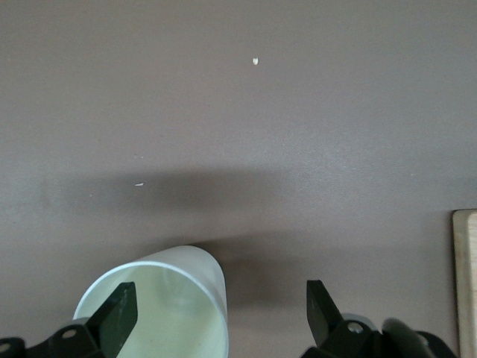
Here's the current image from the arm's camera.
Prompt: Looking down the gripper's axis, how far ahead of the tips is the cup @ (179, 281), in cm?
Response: 4.9

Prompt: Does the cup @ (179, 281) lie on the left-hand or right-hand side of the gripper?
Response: left

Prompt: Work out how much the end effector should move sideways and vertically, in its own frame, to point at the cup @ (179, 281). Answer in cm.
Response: left by 3.4, down by 2.2

